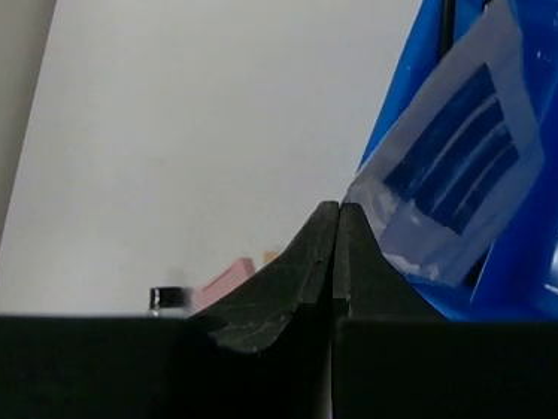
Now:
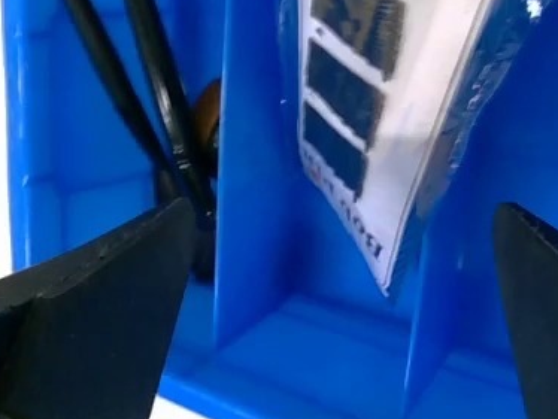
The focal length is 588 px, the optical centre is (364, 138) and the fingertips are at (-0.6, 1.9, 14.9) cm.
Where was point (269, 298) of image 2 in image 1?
[503, 299]
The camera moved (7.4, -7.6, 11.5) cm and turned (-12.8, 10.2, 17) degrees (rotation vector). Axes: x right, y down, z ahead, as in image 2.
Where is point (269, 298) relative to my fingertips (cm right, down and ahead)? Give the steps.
In image 1: (503, 299)
Lens distortion: small
Without the rotation = (503, 299) rotated by (12.8, -10.2, -17) degrees = (414, 133)
Parallax in y = 133 - 298 = -165 px
Pixels from centre = 133 - 138 = -5 px
Depth = (focal length * move down - pixels from centre * move ahead) / parallax = (588 * (-7.6) - (-5) * 11.5) / (-165) = (-4468.8 - (-57.5)) / (-165) = -4411.3 / (-165) = 26.7 cm
Right of the camera = (x - centre x) * depth / focal length = (269 - 364) * 26.7 / 588 = -4.3 cm
Down from the camera = (y - centre y) * depth / focal length = (298 - 138) * 26.7 / 588 = 7.3 cm
Offset = (right, down, depth) - fingertips = (-4.3, 7.3, 26.7) - (-0.6, 1.9, 14.9) = (-3.7, 5.4, 11.8) cm
Between the fingers? no
